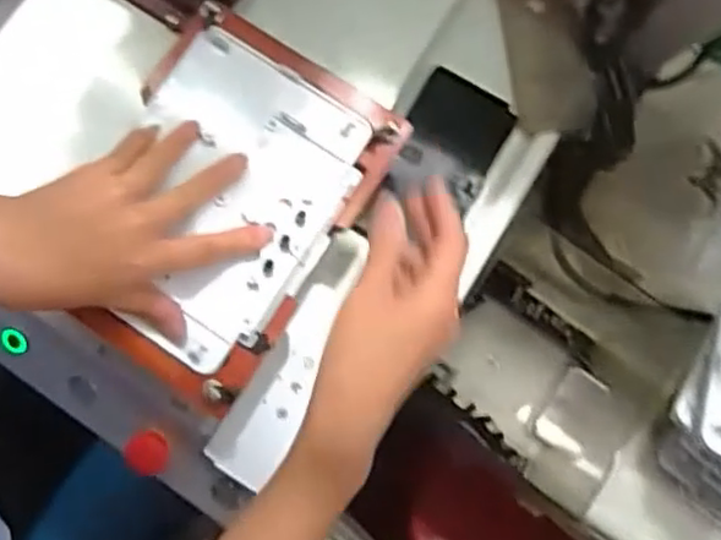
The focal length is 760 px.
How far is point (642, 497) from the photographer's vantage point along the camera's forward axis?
2.327 feet

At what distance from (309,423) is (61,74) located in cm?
30.7

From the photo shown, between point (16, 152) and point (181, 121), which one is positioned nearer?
point (181, 121)

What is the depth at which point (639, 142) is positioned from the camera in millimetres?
605

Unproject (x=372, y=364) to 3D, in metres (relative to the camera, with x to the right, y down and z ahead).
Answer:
(0.003, 0.050, 0.439)

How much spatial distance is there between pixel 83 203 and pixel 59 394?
195mm

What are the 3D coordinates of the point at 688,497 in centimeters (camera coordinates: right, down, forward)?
(25.6, 17.8, 70.8)

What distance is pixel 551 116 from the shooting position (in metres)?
0.574

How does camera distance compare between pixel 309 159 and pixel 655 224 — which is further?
pixel 655 224

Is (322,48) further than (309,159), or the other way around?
(322,48)

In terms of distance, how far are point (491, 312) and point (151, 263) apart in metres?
0.356

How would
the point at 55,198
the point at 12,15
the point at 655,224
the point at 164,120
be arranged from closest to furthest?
1. the point at 55,198
2. the point at 164,120
3. the point at 12,15
4. the point at 655,224

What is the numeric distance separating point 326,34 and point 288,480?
29.7 centimetres

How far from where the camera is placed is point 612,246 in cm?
67.5

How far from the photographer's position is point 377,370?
43.9 centimetres

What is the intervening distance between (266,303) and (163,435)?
0.124 m

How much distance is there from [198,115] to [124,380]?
185mm

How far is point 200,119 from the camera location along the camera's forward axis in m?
0.464

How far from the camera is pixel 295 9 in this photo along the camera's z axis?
525mm

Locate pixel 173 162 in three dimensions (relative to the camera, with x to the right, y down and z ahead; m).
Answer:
(-0.115, -0.066, 0.448)

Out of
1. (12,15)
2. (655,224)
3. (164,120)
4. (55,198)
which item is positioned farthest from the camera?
(655,224)

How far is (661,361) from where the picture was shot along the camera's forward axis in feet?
2.306

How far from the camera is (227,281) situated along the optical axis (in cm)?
46.0
